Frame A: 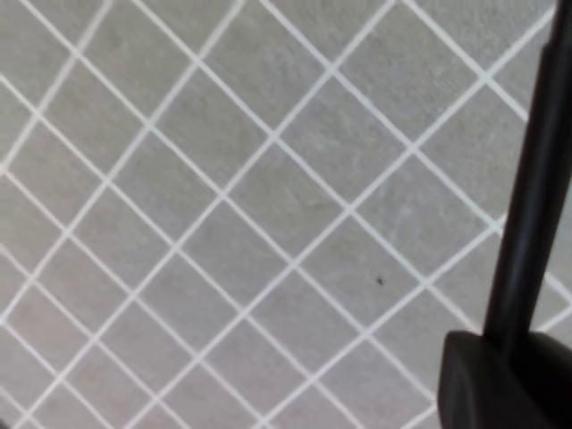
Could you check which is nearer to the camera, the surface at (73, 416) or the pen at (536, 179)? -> the pen at (536, 179)
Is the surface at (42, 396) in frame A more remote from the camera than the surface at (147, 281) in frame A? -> yes
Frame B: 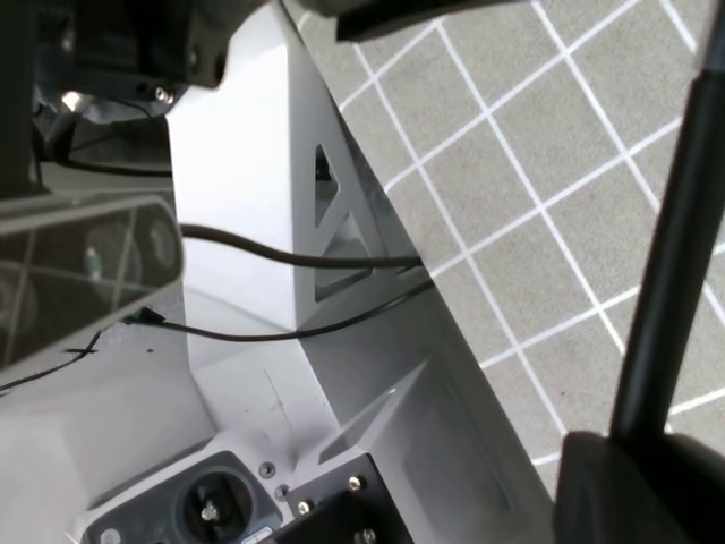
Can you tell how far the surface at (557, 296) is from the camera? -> around 30.3 centimetres
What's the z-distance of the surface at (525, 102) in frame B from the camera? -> around 31.3 centimetres
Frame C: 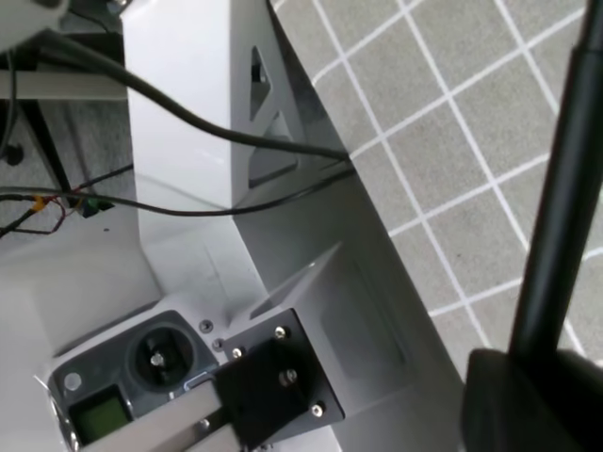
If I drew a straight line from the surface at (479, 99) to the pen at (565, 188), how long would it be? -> around 20.9 centimetres
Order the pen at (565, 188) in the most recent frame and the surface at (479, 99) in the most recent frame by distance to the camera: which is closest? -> the pen at (565, 188) in the most recent frame
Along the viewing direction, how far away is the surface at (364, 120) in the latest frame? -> around 31.7 centimetres
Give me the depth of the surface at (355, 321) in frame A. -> around 26.4 centimetres
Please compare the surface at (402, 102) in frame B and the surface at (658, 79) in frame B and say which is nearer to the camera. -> the surface at (658, 79) in frame B
